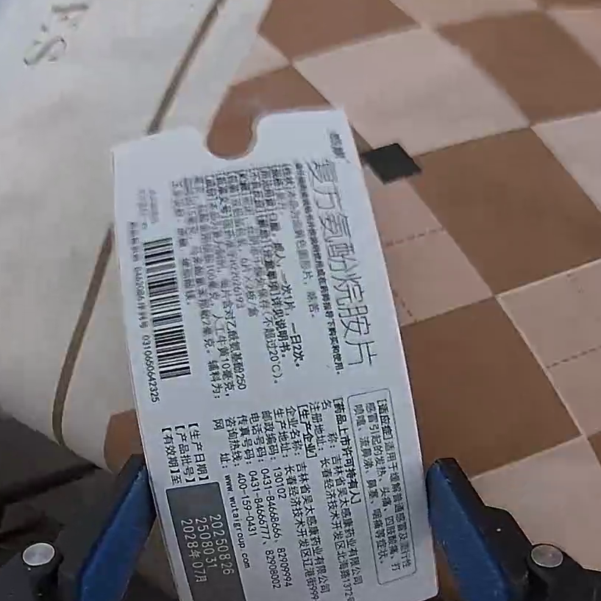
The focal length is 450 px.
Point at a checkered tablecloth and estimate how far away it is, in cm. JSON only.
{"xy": [552, 198], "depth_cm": 13.1}
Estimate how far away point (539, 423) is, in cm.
12.5
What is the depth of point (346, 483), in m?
0.11
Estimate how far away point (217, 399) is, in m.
0.11
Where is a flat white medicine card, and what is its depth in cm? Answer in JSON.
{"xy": [273, 376], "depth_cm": 11.1}
